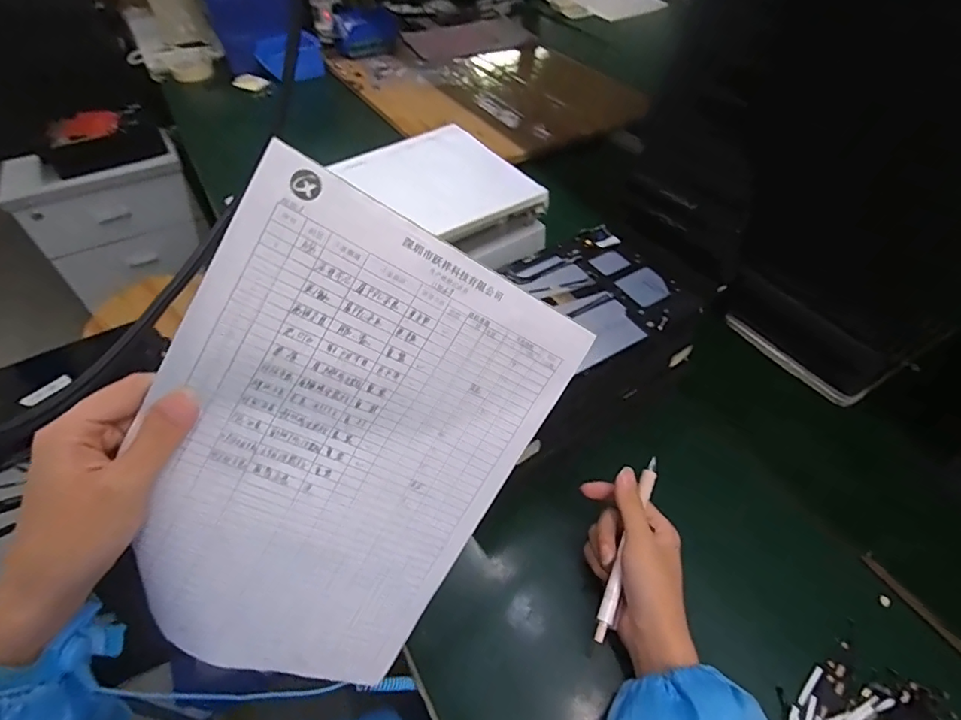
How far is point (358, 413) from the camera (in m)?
0.287
